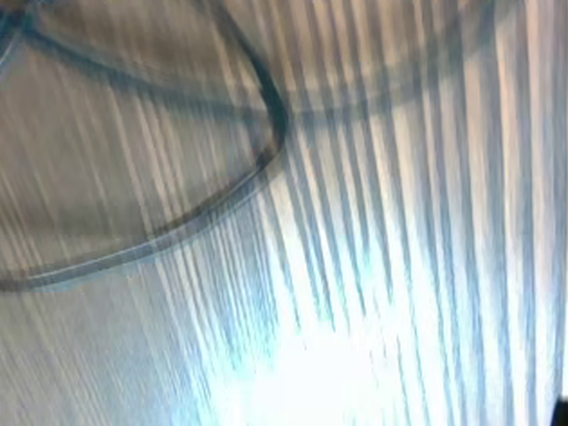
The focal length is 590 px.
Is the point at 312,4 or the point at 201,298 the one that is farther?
the point at 201,298

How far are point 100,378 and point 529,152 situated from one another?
0.149 m

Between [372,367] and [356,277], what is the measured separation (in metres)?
0.034

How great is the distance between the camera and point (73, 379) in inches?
7.70

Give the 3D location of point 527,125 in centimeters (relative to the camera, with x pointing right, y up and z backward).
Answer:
(5.9, 2.1, -14.1)

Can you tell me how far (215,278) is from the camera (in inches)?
6.73

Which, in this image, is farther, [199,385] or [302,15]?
[199,385]

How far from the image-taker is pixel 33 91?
0.148 metres

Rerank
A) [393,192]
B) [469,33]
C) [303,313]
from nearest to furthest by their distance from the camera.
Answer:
[469,33] < [393,192] < [303,313]

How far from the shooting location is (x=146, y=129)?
150 mm

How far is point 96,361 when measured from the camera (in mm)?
191

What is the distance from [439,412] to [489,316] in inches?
1.60

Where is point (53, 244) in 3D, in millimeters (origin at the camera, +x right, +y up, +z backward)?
(-67, -9, -170)

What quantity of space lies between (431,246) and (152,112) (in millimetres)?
82

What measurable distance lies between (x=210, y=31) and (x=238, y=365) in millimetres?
103

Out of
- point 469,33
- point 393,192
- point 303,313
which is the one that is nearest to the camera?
point 469,33

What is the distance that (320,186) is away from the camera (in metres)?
0.154

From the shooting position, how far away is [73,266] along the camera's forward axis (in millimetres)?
173

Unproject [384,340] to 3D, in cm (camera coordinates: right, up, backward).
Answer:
(3.0, -3.8, -17.6)

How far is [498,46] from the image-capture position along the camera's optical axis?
0.133m

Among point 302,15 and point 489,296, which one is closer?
point 302,15

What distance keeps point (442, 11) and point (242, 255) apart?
82 mm

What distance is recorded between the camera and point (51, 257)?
0.566ft
